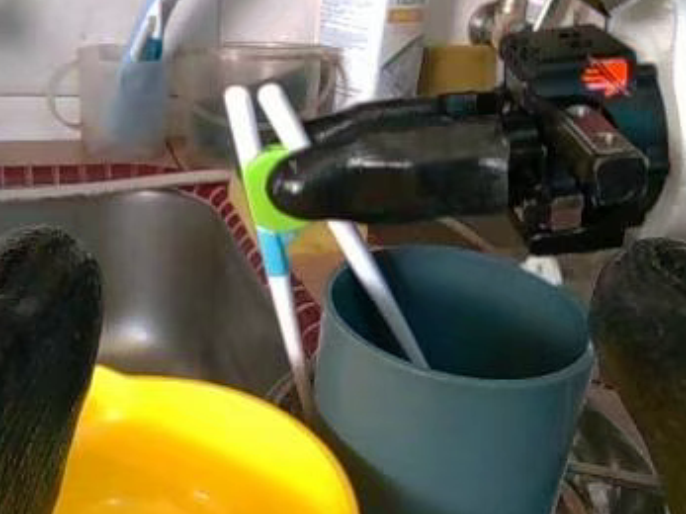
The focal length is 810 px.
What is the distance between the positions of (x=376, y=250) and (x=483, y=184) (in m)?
0.066

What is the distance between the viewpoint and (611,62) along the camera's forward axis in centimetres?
21.1

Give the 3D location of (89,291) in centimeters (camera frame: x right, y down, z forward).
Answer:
(-3.1, 0.4, 9.6)

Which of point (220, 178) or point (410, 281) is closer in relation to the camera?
point (410, 281)

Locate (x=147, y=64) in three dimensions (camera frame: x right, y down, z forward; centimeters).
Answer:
(-14.3, -14.1, 57.0)

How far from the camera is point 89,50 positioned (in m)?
0.582

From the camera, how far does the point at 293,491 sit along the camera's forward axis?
0.752 ft

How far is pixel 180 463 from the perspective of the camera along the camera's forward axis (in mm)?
246

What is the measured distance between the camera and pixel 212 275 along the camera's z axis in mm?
553

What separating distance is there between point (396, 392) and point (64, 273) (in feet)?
0.466

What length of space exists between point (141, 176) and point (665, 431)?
1.769 feet

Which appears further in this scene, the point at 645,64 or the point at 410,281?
the point at 410,281

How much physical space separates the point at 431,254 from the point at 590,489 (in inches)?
4.24

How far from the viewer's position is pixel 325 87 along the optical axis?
0.607 m

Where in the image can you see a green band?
(254, 190)

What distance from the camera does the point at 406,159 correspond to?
0.216 metres

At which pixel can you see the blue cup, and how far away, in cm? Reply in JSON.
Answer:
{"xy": [447, 410], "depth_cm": 21.4}

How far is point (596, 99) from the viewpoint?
0.210m

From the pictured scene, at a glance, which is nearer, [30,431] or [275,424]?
[30,431]
